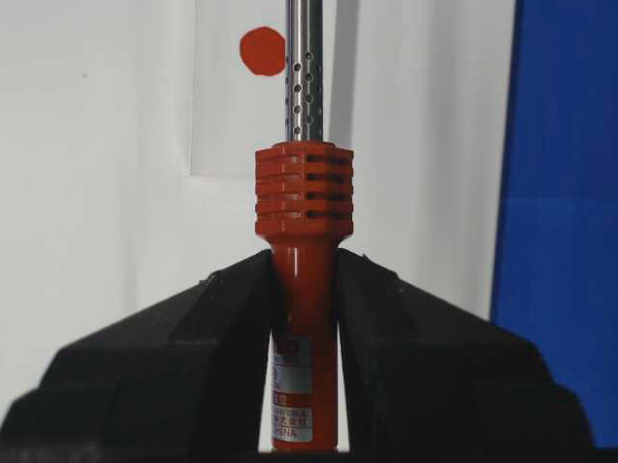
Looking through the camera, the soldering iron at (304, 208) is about 5.8 in away.
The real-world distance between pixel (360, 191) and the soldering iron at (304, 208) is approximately 5.5 in.
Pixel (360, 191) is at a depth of 11.1 in.
